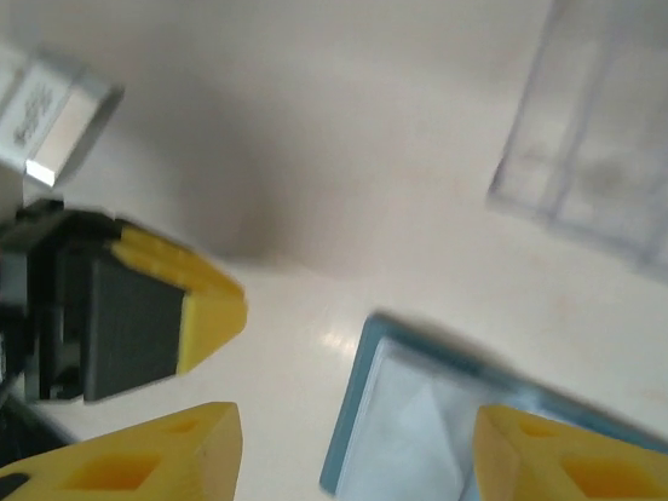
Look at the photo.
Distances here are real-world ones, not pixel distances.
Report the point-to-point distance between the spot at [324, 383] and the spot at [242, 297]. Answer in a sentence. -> A string stretched from the spot at [324, 383] to the spot at [242, 297] would measure 7 centimetres.
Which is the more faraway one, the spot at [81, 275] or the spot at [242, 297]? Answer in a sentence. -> Of the spot at [81, 275] and the spot at [242, 297], the one farther from the camera is the spot at [242, 297].
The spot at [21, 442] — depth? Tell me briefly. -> The depth of the spot at [21, 442] is 40 centimetres.
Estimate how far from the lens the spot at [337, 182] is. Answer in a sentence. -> The spot at [337, 182] has a depth from the camera of 24 centimetres.
